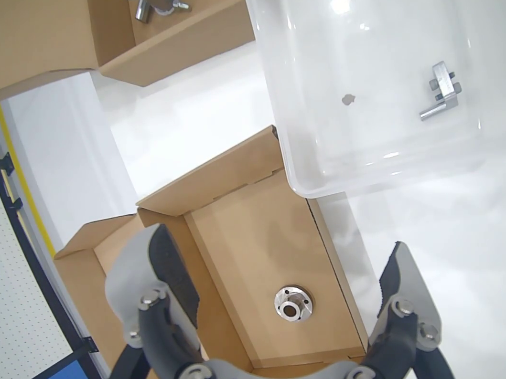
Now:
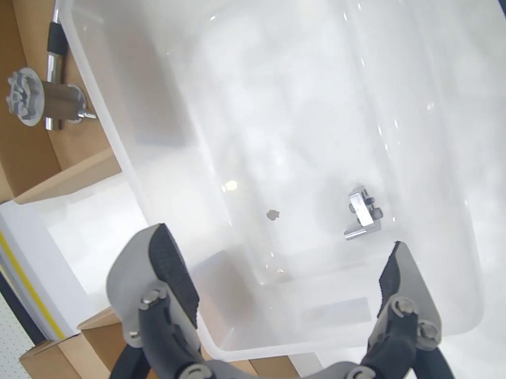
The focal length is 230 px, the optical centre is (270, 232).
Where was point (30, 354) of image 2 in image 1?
[68, 253]
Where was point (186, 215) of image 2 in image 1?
[276, 71]
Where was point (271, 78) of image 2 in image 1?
out of view
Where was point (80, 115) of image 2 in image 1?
[174, 4]
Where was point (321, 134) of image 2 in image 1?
[405, 21]
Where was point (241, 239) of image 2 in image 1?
[311, 126]
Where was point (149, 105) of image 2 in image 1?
out of view
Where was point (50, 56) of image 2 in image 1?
out of view
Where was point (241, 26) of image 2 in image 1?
out of view
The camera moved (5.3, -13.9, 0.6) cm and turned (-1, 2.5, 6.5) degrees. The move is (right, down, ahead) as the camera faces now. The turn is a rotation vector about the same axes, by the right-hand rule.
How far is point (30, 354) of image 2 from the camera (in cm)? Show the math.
Same point in image 1: (68, 253)
Lens distortion: too large to triangulate
Depth ≈ 35.3 cm
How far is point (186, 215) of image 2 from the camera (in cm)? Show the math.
Same point in image 1: (276, 71)
Lens distortion: small
Without the rotation = (276, 71) rotated by (1, -2.5, -6.5) degrees = (247, 66)
Shift in y = 66 − 215 = -149 px
Pixels from centre = 66 − 232 = -166 px
Depth = (focal length × move down − pixels from centre × move ahead) / shift = (230 × (-13.9) − (-166) × 0.6) / (-149) = (-3197 − (-99.6)) / (-149) = -3097.4 / (-149) = 20.8 cm
